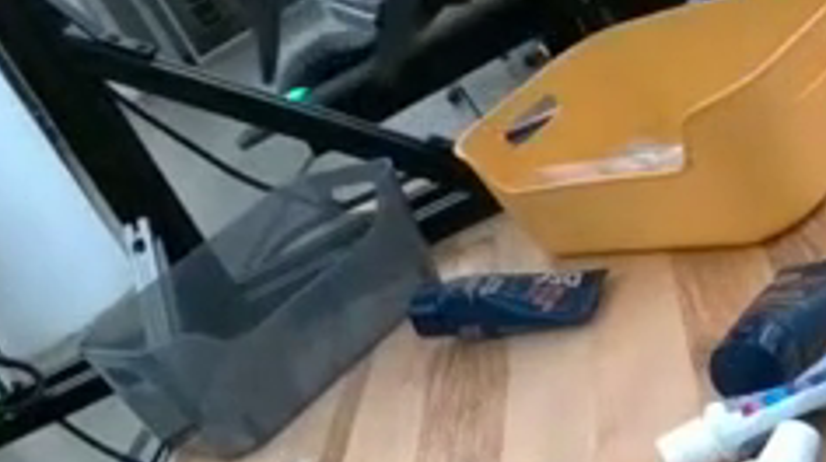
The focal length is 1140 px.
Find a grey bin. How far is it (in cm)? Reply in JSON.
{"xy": [229, 344], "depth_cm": 62.8}
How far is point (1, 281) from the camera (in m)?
3.977
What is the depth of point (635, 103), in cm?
68.9
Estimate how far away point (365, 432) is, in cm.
58.6
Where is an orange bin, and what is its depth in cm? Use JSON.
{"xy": [687, 131], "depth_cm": 49.7}
